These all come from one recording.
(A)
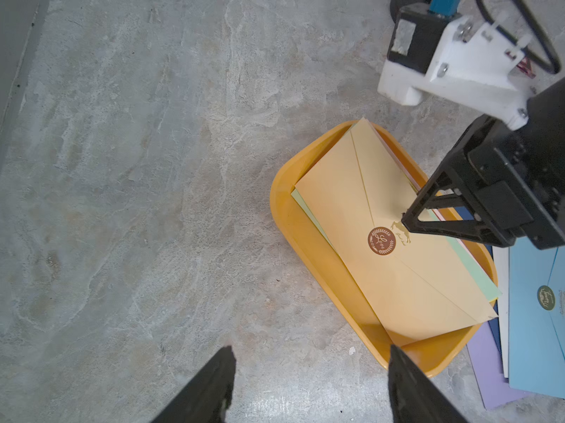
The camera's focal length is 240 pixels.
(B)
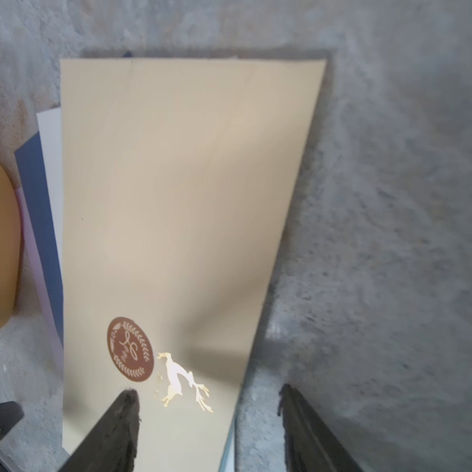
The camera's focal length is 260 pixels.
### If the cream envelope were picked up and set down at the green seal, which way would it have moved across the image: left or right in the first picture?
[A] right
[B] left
A

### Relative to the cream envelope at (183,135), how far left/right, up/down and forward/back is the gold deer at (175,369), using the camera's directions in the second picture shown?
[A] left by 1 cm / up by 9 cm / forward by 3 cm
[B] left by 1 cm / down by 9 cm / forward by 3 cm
B

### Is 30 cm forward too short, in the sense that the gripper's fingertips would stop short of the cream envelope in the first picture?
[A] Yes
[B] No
B

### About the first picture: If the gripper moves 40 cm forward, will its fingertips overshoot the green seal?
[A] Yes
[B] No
A

